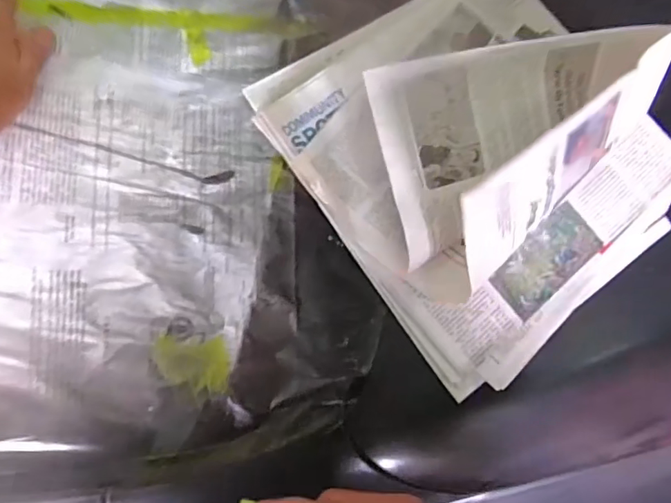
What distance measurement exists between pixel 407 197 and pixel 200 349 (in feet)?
0.686

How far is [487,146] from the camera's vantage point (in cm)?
44.3

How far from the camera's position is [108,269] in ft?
1.360

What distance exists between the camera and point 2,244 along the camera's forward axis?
1.285 feet

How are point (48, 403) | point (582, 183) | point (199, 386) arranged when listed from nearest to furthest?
point (48, 403) < point (199, 386) < point (582, 183)

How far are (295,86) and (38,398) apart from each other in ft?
1.060

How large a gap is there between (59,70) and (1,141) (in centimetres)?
7.4

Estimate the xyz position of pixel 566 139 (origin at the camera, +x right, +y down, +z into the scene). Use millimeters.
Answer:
(174, -84, 380)

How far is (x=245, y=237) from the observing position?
1.478 feet

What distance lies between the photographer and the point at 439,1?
20.36 inches

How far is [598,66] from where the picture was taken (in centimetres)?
45.5

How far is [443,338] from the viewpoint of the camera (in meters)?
0.452

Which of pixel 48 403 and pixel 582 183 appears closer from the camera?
pixel 48 403

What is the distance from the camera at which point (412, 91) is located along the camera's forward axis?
0.413 m

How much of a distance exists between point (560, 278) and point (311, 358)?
0.239m

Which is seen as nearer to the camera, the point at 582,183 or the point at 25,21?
the point at 25,21

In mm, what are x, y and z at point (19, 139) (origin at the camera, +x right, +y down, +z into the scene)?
(-241, -86, 406)

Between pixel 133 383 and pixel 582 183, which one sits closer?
pixel 133 383

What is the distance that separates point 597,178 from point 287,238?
0.997 feet

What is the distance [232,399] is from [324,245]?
0.151 m

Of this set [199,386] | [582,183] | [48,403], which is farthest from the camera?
[582,183]

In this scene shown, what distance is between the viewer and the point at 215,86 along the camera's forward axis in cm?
47.6

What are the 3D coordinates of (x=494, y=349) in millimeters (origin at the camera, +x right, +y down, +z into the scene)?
(141, 86, 455)
